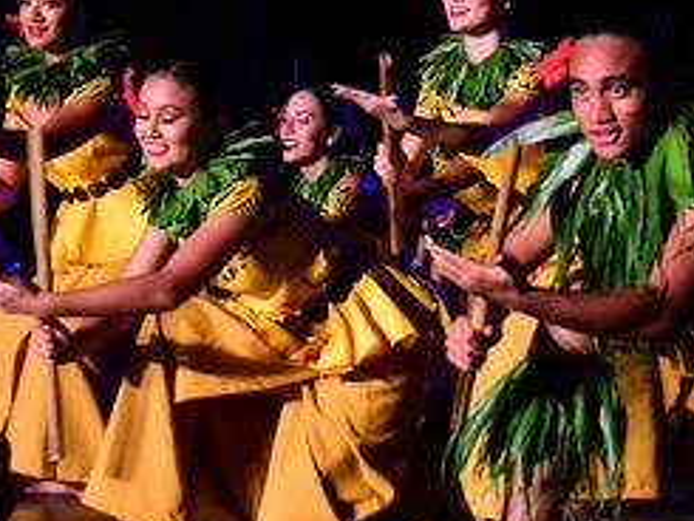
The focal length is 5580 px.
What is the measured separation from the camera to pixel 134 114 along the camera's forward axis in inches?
465

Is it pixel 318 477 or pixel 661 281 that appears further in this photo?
pixel 318 477

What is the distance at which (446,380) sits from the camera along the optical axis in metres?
11.2

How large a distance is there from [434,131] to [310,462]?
1112 mm

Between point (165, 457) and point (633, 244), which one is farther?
point (165, 457)

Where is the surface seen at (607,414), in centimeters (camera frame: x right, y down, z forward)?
(41, 24, 880)

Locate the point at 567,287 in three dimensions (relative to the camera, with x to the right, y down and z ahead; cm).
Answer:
(37, 5, 947)

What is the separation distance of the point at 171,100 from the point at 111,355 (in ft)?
4.91

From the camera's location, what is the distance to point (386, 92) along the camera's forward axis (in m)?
12.1

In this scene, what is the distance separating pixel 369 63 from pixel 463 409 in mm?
6956

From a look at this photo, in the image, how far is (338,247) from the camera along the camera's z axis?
36.2ft

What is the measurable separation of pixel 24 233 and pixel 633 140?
954cm

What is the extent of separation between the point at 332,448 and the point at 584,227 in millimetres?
1996

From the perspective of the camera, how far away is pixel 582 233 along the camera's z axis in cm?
895

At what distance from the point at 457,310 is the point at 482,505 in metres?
1.49

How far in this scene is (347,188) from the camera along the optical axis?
12832 mm

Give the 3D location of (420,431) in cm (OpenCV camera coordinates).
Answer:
(14, 34, 1097)

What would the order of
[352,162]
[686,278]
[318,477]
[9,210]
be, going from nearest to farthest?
[686,278]
[318,477]
[352,162]
[9,210]

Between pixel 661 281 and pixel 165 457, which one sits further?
pixel 165 457

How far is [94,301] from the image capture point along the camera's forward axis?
10.5m

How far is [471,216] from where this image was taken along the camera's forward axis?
41.5 feet

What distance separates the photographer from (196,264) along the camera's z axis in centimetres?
1055

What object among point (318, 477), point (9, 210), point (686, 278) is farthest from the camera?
point (9, 210)
